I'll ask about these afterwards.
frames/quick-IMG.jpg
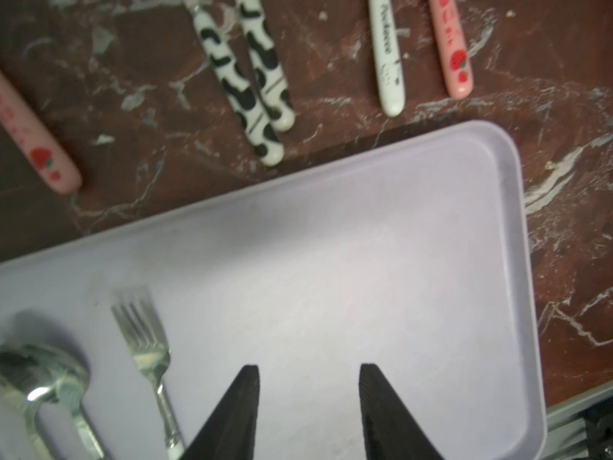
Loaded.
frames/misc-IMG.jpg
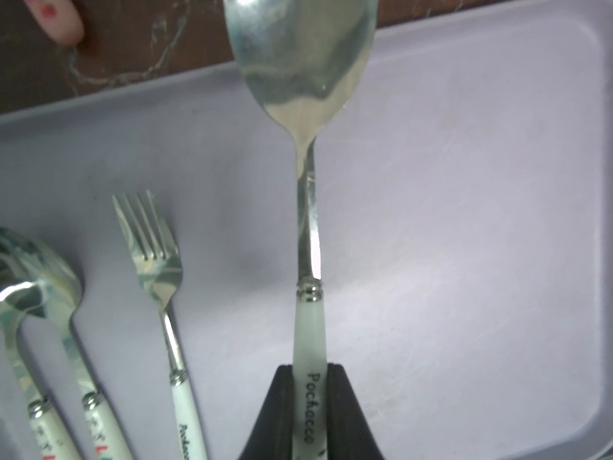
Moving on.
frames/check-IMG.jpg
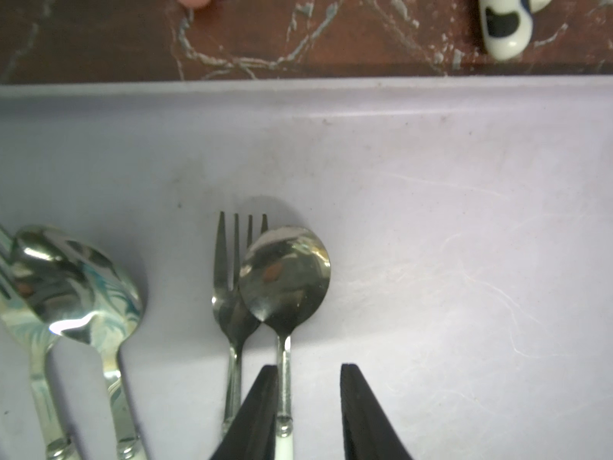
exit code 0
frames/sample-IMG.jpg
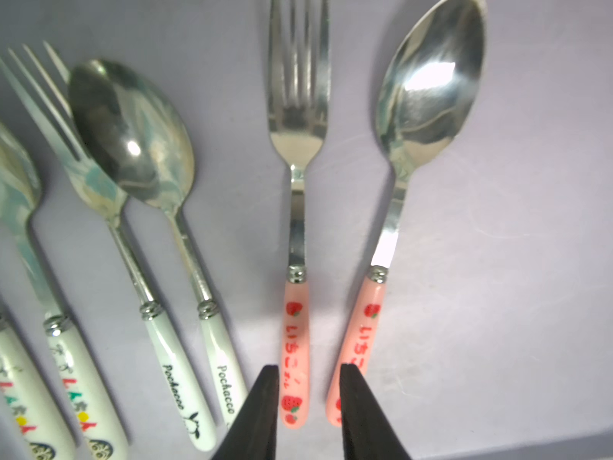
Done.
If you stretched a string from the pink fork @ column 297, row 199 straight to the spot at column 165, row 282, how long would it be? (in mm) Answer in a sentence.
The segment joining the pink fork @ column 297, row 199 and the spot at column 165, row 282 has a length of 71 mm.
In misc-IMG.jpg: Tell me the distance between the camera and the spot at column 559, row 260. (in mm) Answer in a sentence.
In camera coordinates, the spot at column 559, row 260 has a depth of 158 mm.
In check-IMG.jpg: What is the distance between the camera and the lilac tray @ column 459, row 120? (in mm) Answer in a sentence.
The lilac tray @ column 459, row 120 has a depth from the camera of 107 mm.
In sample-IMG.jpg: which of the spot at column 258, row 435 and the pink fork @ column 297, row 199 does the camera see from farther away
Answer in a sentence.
Comparing the pink fork @ column 297, row 199 and the spot at column 258, row 435, the more distant object is the pink fork @ column 297, row 199.
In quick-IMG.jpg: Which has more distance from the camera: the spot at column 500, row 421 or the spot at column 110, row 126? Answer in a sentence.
Between the spot at column 500, row 421 and the spot at column 110, row 126, the one that lies farther from the camera is the spot at column 500, row 421.
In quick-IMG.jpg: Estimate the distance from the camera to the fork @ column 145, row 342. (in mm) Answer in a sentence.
The distance from the camera to the fork @ column 145, row 342 is 169 mm.
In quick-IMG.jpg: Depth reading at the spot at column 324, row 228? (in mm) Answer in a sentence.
The spot at column 324, row 228 lies at roughly 171 mm from the camera.
